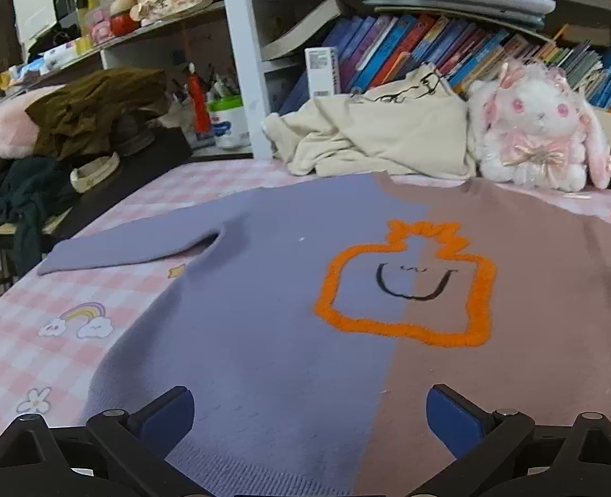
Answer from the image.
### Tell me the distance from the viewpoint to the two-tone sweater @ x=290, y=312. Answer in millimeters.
The camera is 298mm from the two-tone sweater @ x=290, y=312.

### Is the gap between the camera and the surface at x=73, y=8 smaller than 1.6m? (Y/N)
Y

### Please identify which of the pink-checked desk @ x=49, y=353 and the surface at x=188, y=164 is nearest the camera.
The pink-checked desk @ x=49, y=353 sits closer.

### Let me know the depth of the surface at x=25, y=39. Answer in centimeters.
I'd say 106.4cm.

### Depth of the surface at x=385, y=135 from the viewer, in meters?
I'd estimate 0.550m.

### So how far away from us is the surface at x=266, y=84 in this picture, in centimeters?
Depth: 65.7cm.

